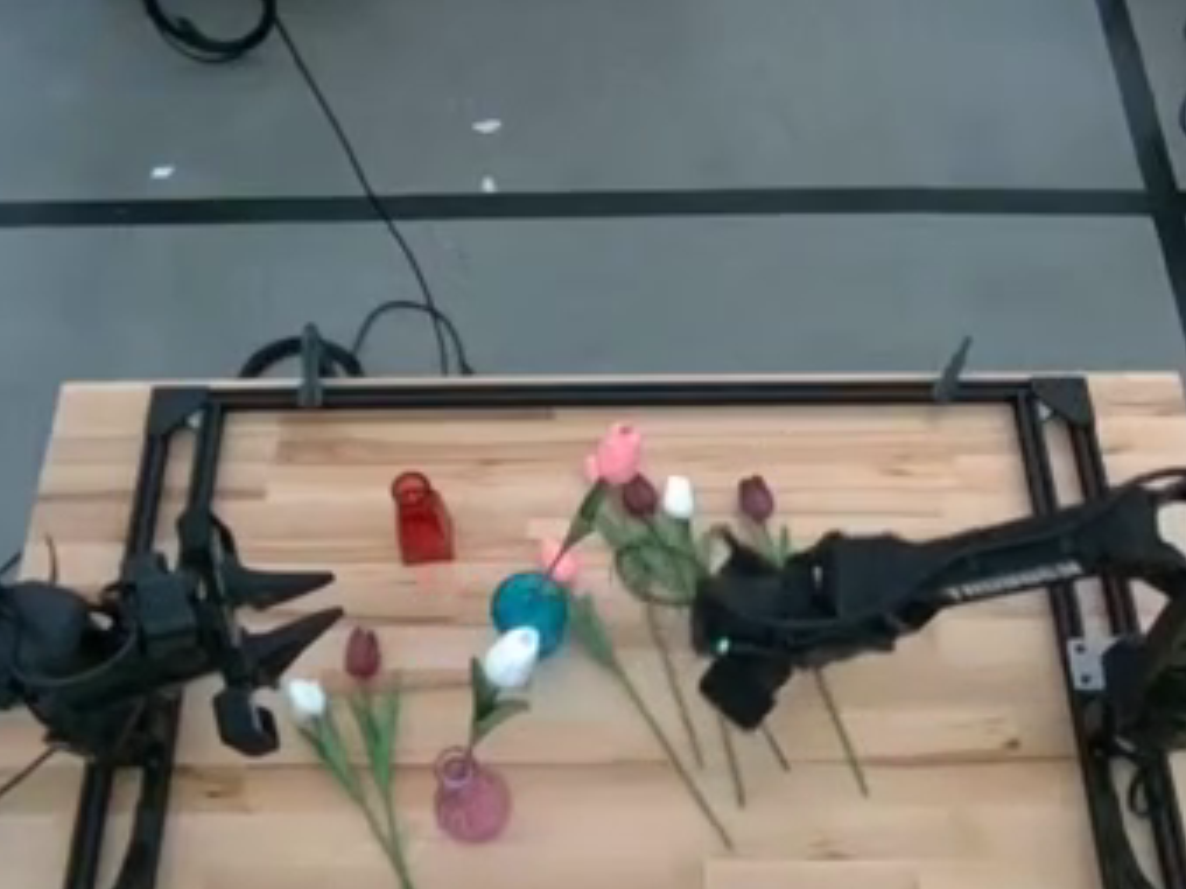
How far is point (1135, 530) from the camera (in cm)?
68.2
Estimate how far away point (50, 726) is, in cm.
90.1
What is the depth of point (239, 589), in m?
0.820
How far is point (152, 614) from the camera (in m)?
0.743
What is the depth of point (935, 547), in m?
0.765
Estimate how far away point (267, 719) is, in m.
0.824
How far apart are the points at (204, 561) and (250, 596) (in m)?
0.045
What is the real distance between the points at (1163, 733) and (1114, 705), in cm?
4.3
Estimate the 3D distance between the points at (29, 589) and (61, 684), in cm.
7.0
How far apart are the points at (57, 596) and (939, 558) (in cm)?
58.9
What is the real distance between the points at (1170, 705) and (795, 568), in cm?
33.2
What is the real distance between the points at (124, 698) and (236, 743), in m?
0.103
